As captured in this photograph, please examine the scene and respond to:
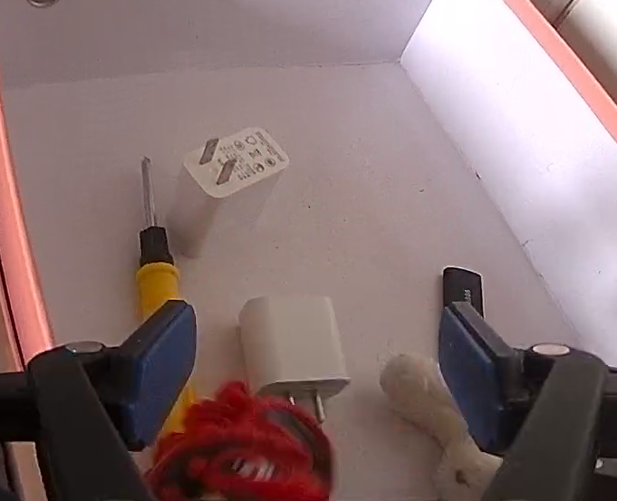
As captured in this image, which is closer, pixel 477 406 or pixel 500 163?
pixel 477 406

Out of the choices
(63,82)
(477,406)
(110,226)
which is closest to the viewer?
(477,406)

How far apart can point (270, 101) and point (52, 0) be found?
15.6 centimetres

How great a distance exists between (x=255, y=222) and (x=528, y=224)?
17.7 centimetres

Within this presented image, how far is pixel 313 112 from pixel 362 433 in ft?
0.689

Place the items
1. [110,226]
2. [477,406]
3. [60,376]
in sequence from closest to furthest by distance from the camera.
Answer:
1. [60,376]
2. [477,406]
3. [110,226]

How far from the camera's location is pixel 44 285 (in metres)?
0.306

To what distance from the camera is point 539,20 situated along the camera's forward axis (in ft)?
1.218

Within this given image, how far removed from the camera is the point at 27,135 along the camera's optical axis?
13.55 inches

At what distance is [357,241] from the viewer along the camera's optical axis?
38.9 centimetres

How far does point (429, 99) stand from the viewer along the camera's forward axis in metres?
0.476

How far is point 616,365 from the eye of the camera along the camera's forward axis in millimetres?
376

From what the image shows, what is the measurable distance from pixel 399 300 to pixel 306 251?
2.30 inches

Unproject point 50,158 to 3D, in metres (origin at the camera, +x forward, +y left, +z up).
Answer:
(0.343, 0.138, 0.046)

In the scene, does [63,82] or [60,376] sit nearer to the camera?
[60,376]

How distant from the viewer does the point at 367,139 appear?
43.5 centimetres

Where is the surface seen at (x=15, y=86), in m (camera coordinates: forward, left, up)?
(0.355, 0.168, 0.090)

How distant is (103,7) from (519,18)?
0.246 meters

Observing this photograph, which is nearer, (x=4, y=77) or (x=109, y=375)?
(x=109, y=375)

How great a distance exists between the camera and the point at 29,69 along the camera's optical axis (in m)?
0.351

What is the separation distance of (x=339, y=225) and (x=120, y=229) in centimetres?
12.5

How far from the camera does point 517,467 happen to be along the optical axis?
0.242 ft

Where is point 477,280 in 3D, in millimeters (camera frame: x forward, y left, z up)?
(386, -98, -18)
